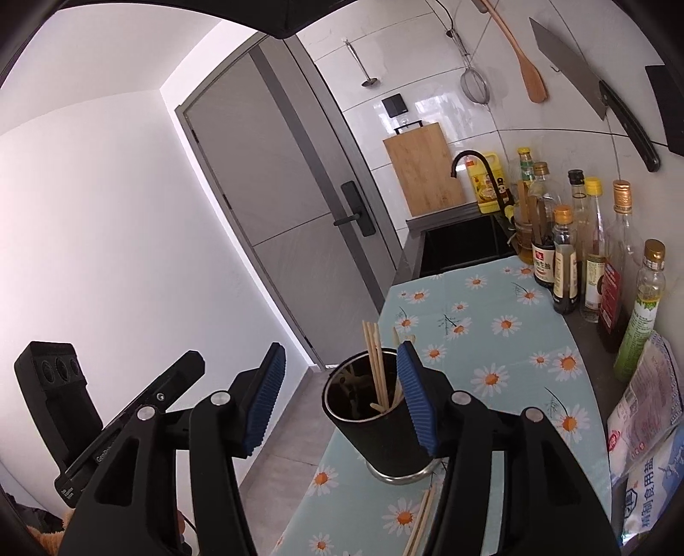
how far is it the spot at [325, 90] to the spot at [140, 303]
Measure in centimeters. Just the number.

132.6

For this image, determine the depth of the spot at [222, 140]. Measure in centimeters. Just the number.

123.9

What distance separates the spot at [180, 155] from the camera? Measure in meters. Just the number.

1.293

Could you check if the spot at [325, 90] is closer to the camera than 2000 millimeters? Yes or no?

yes

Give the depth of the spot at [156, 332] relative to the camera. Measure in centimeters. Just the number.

106.0

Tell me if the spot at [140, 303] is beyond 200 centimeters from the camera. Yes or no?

no

